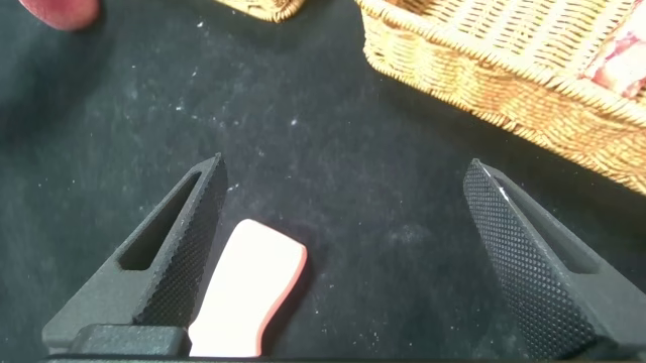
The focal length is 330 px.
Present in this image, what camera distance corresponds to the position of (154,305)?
0.073m

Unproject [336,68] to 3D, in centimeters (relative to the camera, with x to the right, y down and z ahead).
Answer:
(1.3, -9.7, 27.2)

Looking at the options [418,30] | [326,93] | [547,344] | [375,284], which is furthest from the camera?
[326,93]

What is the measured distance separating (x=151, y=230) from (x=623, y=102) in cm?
20.0

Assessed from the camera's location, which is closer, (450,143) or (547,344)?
(547,344)

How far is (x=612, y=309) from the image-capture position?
0.067 metres

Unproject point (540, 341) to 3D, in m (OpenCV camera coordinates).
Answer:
(0.054, 0.038, 0.080)

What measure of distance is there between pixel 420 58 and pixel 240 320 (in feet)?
0.678

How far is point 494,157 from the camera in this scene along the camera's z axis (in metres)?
0.221

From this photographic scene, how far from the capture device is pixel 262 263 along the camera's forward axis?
219 millimetres

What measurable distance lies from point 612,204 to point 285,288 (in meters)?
0.207

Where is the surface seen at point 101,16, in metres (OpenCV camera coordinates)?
(-0.247, -0.190, 0.365)

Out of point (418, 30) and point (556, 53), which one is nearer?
point (418, 30)

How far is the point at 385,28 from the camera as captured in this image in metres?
0.209

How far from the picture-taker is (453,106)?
0.237 meters

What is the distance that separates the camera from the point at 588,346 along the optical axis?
65 millimetres

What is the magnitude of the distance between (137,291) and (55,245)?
0.290m

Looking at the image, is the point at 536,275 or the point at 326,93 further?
the point at 326,93

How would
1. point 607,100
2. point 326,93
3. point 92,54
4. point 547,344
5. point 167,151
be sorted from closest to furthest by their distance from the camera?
1. point 547,344
2. point 607,100
3. point 326,93
4. point 167,151
5. point 92,54

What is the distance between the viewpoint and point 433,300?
0.205 metres

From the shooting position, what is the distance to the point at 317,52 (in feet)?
0.921

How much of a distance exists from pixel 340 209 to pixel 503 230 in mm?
145

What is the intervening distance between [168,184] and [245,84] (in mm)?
110
